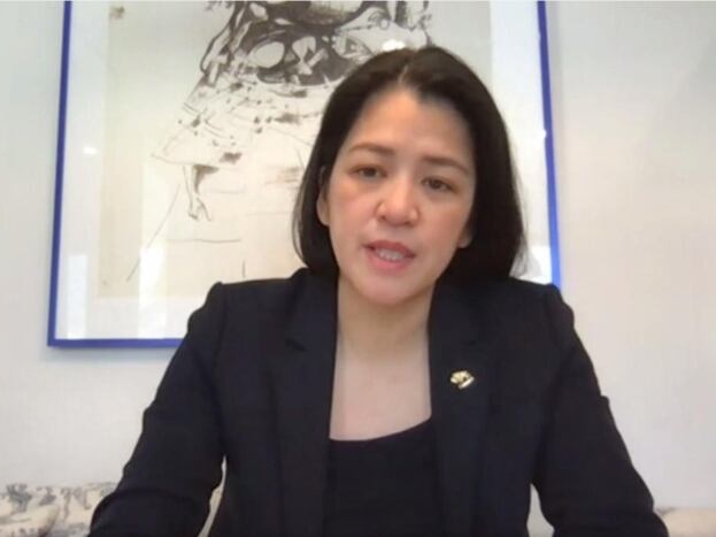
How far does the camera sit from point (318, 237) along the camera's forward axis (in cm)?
101

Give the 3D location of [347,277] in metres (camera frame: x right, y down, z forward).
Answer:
(-0.01, 0.01, 0.91)

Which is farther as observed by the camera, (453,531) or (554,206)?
(554,206)

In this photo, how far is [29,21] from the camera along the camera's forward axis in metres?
1.50

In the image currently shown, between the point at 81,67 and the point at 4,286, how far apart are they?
516 millimetres

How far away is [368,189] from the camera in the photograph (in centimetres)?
86

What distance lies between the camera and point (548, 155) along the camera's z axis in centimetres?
141

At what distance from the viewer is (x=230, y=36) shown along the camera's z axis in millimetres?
1463

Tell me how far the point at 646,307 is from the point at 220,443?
37.8 inches

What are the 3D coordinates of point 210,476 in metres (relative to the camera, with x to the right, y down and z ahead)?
(-0.20, 0.28, 0.87)

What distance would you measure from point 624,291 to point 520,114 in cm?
44

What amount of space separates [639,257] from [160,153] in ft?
3.47

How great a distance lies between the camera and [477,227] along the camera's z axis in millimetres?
974

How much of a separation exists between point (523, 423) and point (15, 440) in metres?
1.11

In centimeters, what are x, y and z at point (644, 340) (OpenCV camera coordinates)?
(60, 15, 139)

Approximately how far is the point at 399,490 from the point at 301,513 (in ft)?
0.43

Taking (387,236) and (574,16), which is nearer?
(387,236)

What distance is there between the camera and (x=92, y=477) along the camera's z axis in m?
1.39

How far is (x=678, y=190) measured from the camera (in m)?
1.42

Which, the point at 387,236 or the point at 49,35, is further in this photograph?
the point at 49,35

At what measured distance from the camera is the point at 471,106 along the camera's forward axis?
2.89ft
